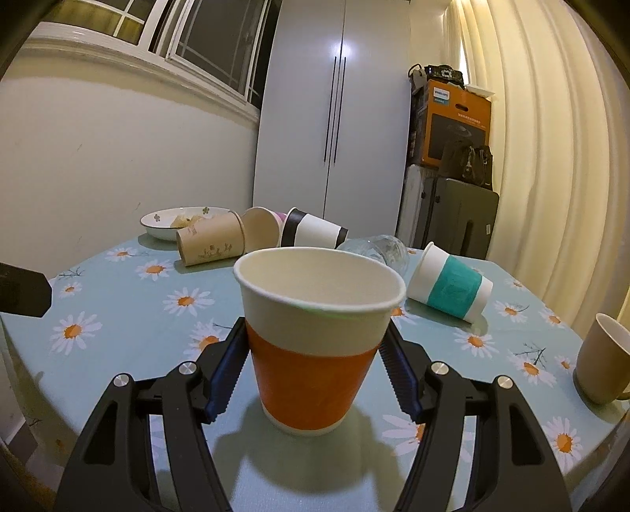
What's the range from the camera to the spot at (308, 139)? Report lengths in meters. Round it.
1.45

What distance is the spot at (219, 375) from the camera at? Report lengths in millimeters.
76

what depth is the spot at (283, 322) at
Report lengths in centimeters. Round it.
8

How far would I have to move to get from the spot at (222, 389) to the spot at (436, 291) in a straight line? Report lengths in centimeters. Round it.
23

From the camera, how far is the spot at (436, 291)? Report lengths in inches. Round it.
9

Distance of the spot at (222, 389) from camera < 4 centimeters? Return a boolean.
false

